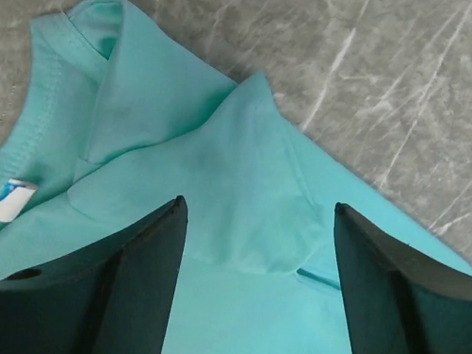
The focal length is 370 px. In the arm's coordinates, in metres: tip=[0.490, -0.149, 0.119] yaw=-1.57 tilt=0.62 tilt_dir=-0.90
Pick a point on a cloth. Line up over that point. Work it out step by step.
Cloth: at (130, 125)
Going straight down, the gripper lands at: (197, 135)
Gap right in the picture ≈ -0.035 m
Gap up in the picture ≈ 0.012 m
Picture right, in the arm's axes = (cos(yaw), sin(yaw)) = (cos(-1.57), sin(-1.57)) = (0.001, -1.000)
Picture up, in the arm's axes = (-sin(yaw), cos(yaw)) = (1.000, 0.001)
Move = gap right × picture right + gap up × picture up = -0.035 × (0.001, -1.000) + 0.012 × (1.000, 0.001) = (0.012, 0.035) m
New position = tip + move = (0.490, -0.149) + (0.012, 0.035) = (0.502, -0.114) m
Length of the move = √(0.012² + 0.035²) = 0.037 m
Already lined up (within 0.02 m)? 0.037 ≥ 0.02, so no
